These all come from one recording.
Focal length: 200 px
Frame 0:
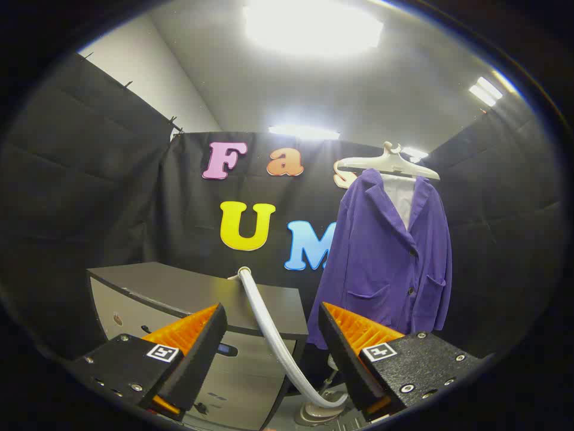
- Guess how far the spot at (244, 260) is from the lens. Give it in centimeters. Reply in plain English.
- It's about 109.2 cm away.
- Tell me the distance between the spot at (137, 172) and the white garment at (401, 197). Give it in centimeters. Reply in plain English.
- I'd say 132.6 cm.
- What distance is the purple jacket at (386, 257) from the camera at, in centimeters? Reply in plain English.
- Looks like 49.8 cm.
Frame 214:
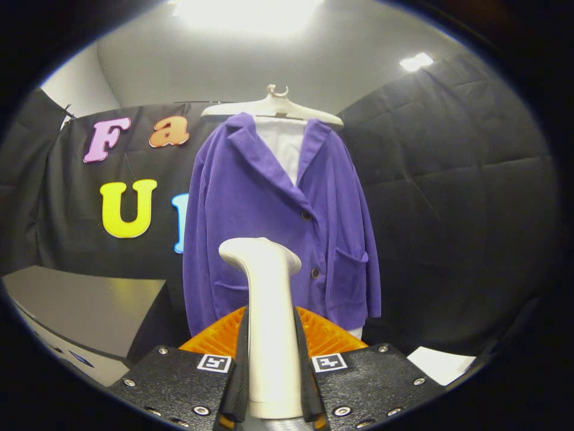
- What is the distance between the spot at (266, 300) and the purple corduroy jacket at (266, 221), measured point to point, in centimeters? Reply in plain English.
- Best guess: 27.0 cm.
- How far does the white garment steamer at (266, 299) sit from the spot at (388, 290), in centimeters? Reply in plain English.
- It's about 92.5 cm.
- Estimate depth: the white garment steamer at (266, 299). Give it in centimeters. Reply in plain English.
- The depth is 11.9 cm.
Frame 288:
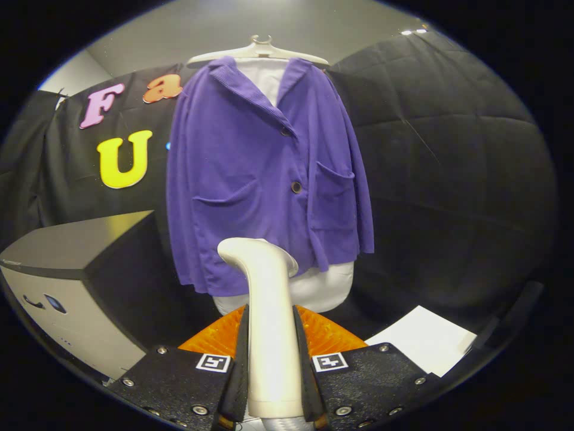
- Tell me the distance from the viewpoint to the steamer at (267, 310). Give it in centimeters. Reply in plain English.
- The depth is 11.1 cm.
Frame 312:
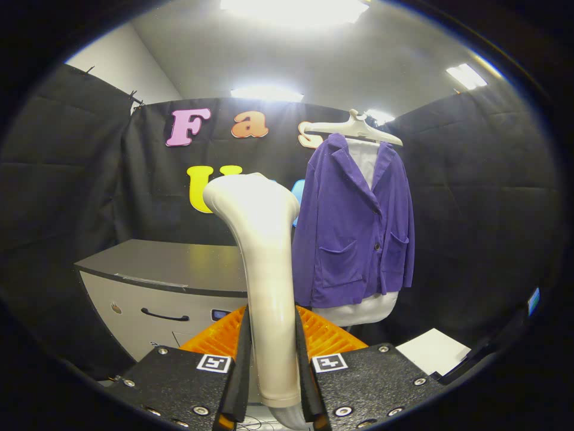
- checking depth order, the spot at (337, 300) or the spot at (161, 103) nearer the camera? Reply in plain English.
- The nearer one is the spot at (337, 300).
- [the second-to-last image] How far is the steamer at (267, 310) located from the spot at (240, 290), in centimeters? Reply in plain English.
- The distance is about 30.1 cm.
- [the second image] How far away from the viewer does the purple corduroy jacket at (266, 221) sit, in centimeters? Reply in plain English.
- Roughly 38.2 cm from the viewpoint.
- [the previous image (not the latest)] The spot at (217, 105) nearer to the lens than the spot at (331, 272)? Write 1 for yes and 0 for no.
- 1
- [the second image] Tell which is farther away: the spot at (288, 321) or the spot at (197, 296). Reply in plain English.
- The spot at (197, 296) is the farther one.
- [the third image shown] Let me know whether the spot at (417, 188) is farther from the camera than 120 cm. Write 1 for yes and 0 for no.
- 0
